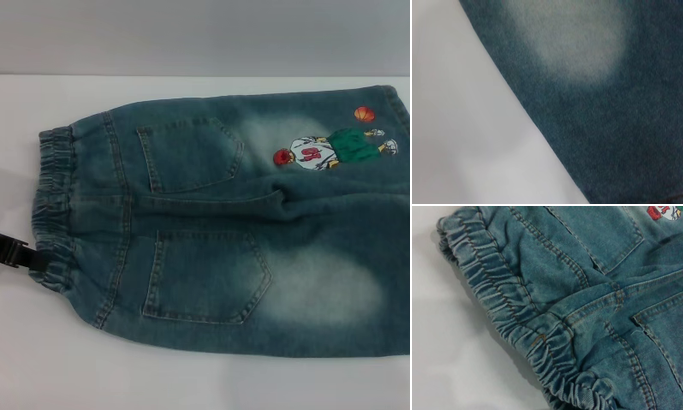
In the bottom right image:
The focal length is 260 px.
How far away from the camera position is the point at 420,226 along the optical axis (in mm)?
261

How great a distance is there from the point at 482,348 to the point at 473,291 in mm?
57

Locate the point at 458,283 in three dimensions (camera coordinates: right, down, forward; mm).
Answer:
(-87, -26, 264)

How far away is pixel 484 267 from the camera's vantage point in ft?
0.847

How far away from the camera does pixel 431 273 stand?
0.835 ft

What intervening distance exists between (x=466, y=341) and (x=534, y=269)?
10.2 cm

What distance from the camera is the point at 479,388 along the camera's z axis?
0.793ft

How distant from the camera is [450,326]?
248 mm

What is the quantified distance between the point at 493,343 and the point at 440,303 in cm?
6.4

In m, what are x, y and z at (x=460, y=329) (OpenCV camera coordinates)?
(-0.081, 0.019, 0.251)

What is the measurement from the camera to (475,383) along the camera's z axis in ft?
0.793

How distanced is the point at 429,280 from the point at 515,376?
0.412ft

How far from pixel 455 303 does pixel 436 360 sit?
5.7 cm

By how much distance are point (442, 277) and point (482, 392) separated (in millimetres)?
118

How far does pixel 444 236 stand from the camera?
25.5cm

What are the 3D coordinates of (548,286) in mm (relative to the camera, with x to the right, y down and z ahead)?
(4, -25, 281)

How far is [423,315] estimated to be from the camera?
0.242m

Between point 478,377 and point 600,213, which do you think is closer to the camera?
point 478,377

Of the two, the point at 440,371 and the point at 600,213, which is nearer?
the point at 440,371

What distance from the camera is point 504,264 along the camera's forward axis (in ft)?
0.888
